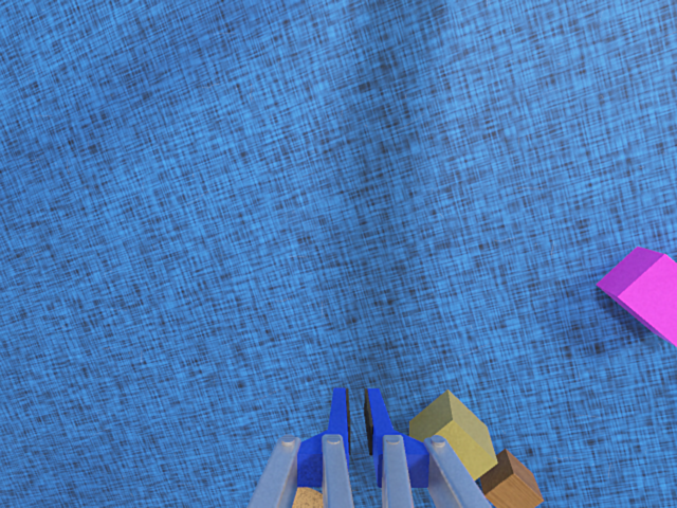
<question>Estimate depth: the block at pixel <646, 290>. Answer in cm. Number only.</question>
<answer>26.0</answer>
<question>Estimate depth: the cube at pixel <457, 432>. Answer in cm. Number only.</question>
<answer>28.8</answer>
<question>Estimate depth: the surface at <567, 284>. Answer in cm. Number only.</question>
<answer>29.9</answer>
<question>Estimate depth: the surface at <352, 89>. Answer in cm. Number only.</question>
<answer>30.3</answer>
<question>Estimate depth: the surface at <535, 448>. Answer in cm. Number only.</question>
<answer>32.4</answer>
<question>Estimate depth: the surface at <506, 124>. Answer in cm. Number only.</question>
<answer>28.8</answer>
